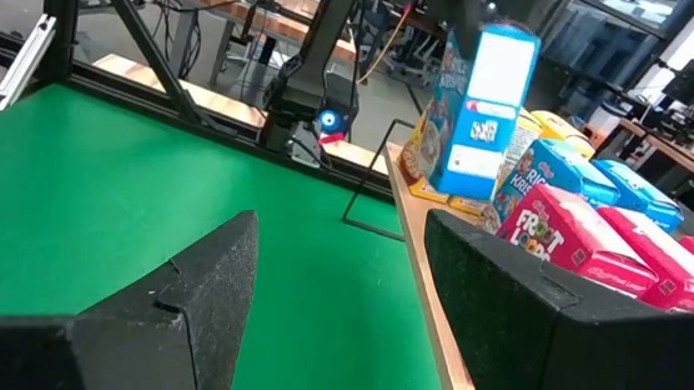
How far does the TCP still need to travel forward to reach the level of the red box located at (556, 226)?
11.4 centimeters.
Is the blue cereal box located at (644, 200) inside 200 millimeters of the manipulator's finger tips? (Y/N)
N.
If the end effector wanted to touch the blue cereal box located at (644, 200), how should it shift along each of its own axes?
Right: 26.3 centimeters, down: 9.0 centimeters, forward: 20.4 centimeters.
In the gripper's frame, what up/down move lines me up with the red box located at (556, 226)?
Down: 6.4 centimeters.
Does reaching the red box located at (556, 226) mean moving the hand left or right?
Right.
